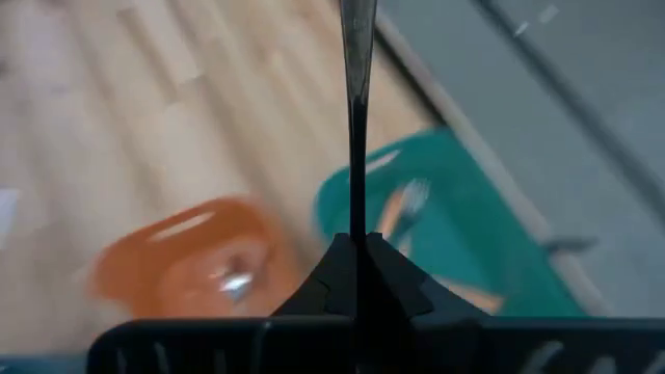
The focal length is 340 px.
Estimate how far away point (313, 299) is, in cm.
6.5
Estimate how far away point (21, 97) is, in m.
0.49
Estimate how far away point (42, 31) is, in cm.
52.3
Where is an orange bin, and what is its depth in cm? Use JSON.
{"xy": [206, 264], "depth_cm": 43.1}
